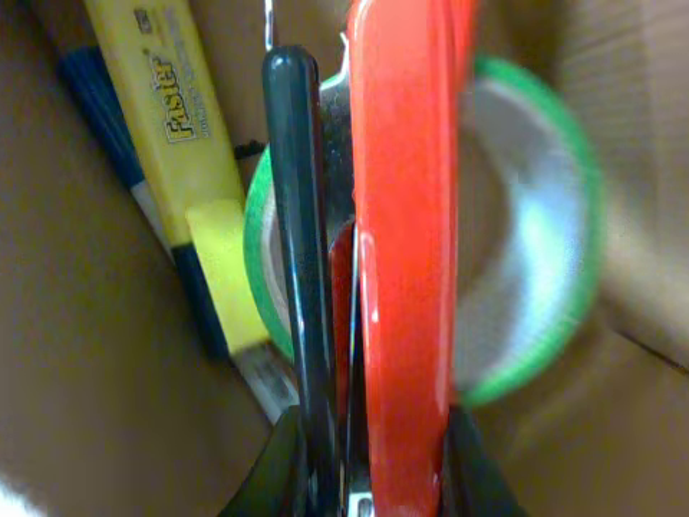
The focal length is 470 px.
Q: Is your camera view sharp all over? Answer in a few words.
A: No, parts are blurry.
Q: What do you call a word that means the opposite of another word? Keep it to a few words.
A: An antonym
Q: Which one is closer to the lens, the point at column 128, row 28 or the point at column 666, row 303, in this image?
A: the point at column 128, row 28
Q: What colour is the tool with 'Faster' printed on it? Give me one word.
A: Yellow
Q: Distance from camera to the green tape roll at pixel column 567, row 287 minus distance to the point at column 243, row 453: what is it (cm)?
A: -2.2 centimeters
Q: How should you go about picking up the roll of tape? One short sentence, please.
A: I should first move aside the items lying over it, then grip it by its rim.
